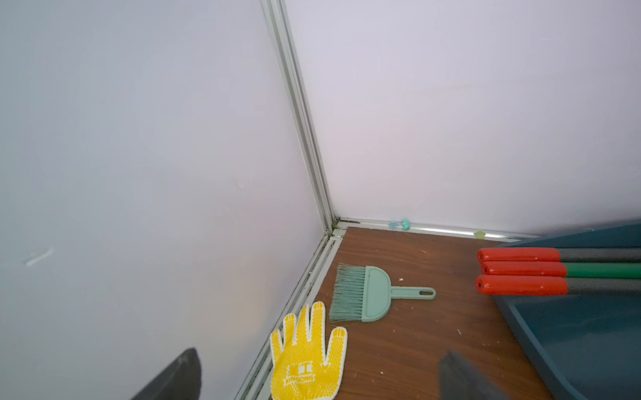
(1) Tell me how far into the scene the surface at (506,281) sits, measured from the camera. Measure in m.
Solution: 0.373 meters
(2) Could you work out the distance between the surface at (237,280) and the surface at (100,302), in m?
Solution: 0.194 meters
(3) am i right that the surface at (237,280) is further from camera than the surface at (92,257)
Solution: Yes
